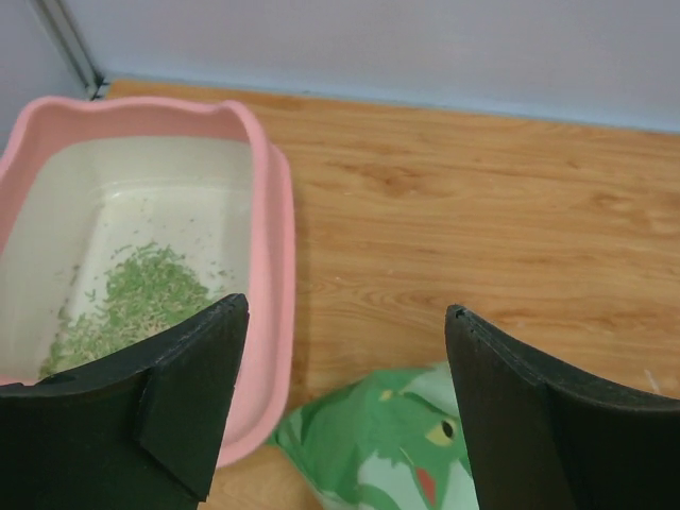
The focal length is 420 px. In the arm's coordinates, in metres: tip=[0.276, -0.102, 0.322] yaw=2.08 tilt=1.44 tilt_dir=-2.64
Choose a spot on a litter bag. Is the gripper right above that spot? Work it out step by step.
Litter bag: pixel (378, 445)
Going straight down, the gripper lands at: (319, 428)
Error right in the image ≈ 0.043 m
Error up in the image ≈ -0.017 m
Image right, in the arm's axes = (cos(yaw), sin(yaw)) = (cos(2.08), sin(2.08)) = (-0.487, 0.873)
Image up, in the arm's axes = (-sin(yaw), cos(yaw)) = (-0.873, -0.487)
Move = error right × image right + error up × image up = 0.043 × (-0.487, 0.873) + (-0.017) × (-0.873, -0.487) = (-0.006, 0.046) m
Target = tip + move = (0.276, -0.102) + (-0.006, 0.046) = (0.270, -0.056) m
Length of the move = √((-0.006)² + 0.046²) = 0.046 m
Lined up (within 0.02 m)? 0.046 ≥ 0.02, so no
